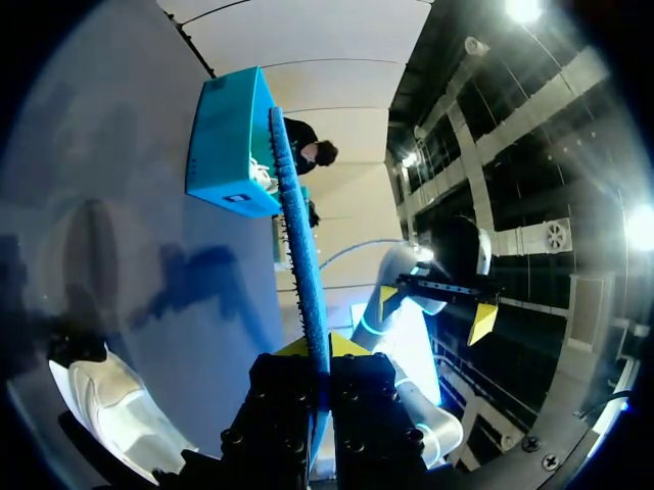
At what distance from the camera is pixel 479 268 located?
21.6 cm

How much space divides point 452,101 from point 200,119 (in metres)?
5.425

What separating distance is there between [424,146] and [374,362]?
6416 millimetres

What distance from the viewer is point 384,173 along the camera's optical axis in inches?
107.39

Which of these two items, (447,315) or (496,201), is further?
(447,315)

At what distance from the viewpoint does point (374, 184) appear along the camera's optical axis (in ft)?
8.768

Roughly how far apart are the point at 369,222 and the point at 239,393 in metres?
2.311

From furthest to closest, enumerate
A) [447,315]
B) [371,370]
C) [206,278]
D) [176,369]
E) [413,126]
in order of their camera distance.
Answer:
[413,126] > [447,315] > [206,278] > [176,369] > [371,370]

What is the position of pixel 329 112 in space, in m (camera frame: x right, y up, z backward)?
(0.053, 1.626, -2.188)

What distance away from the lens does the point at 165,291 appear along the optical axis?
27.5 centimetres

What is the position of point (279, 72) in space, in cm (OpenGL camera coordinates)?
(-42.8, 166.8, -149.2)

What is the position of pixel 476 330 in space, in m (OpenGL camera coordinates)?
(0.122, -0.064, -0.134)

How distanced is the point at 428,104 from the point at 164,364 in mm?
6576

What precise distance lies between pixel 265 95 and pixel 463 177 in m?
4.817

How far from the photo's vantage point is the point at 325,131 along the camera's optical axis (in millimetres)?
2391

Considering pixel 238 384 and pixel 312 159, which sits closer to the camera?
pixel 238 384

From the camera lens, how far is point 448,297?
23.1 centimetres

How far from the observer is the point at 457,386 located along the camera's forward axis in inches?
161.67

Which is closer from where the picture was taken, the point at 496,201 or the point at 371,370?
the point at 371,370

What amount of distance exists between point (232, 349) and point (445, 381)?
253.28 inches

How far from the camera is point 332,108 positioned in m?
2.145

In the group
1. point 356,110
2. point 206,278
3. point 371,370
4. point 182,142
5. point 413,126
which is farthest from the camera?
point 413,126

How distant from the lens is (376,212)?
8.371 feet
